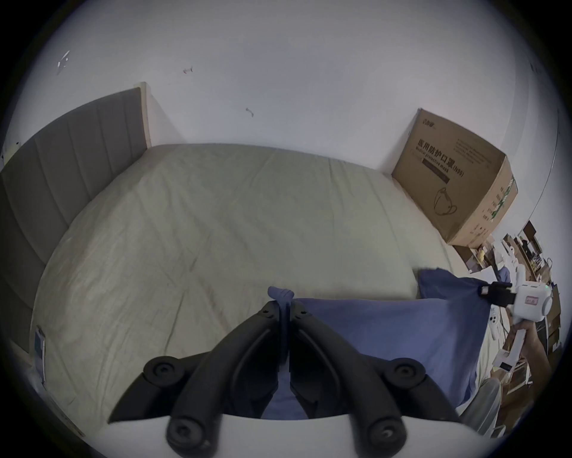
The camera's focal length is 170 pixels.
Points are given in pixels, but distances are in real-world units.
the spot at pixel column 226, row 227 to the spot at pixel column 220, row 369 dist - 34.9 cm
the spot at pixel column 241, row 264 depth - 31.2 cm
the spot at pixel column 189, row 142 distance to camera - 74.9 cm
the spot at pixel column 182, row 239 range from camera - 32.2 cm
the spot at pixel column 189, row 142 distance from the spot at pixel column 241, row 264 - 82.7 cm
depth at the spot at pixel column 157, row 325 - 19.4 cm
